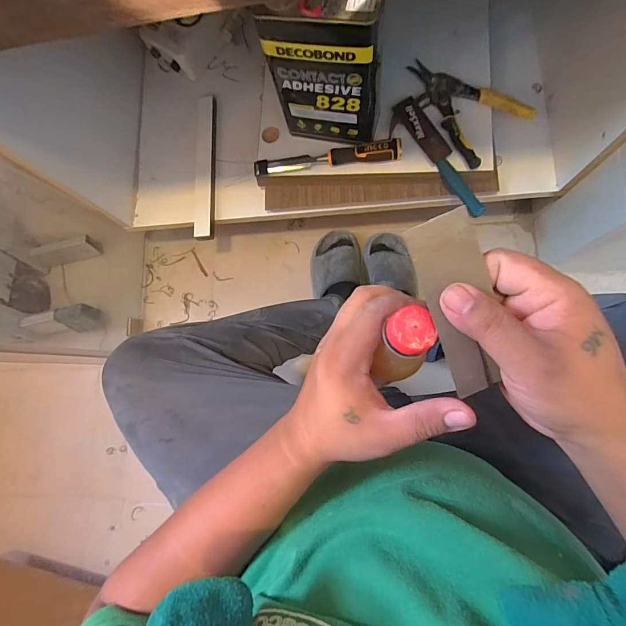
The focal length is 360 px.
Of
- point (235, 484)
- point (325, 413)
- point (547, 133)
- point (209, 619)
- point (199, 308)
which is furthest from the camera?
point (199, 308)

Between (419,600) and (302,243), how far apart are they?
29.16 inches

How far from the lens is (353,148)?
65.9 centimetres

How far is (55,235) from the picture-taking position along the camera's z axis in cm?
95.4

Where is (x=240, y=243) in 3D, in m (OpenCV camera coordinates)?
(-0.179, -0.172, 0.890)

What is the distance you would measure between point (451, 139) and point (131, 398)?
0.67m

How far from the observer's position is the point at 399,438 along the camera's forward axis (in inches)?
9.14

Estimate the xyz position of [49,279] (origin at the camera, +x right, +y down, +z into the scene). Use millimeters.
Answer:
(-705, -91, 969)

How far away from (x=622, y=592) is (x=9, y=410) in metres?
1.24

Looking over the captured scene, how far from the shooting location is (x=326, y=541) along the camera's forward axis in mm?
271

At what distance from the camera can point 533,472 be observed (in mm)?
395

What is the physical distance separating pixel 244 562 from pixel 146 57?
1.03 metres

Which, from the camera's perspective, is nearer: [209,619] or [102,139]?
[209,619]

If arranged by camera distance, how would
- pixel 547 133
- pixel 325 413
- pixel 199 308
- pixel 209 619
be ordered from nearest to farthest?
pixel 209 619
pixel 325 413
pixel 547 133
pixel 199 308

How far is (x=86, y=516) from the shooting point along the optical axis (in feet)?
2.87

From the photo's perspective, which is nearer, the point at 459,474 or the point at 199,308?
the point at 459,474

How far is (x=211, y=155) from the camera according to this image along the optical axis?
2.494 feet

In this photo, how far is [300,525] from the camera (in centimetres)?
30.3

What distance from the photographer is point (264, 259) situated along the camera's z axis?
88.4 centimetres

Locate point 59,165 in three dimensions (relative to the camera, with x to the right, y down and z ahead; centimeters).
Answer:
(-44.6, -25.9, 63.7)

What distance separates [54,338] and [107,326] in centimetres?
12.6

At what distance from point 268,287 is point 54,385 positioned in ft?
1.94

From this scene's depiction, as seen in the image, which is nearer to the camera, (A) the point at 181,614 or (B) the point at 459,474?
(A) the point at 181,614
